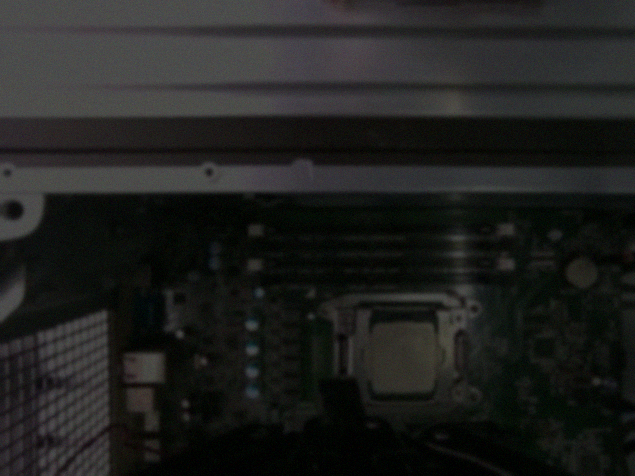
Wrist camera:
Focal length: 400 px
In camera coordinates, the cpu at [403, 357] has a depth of 23.8 cm.
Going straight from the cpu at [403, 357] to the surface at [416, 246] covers 6.8 cm.
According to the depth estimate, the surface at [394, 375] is 23.9 cm from the camera.
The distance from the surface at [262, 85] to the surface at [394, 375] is 20.8 cm.
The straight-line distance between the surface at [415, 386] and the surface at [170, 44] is 27.6 cm.
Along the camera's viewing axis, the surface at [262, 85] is 26.8 cm out.
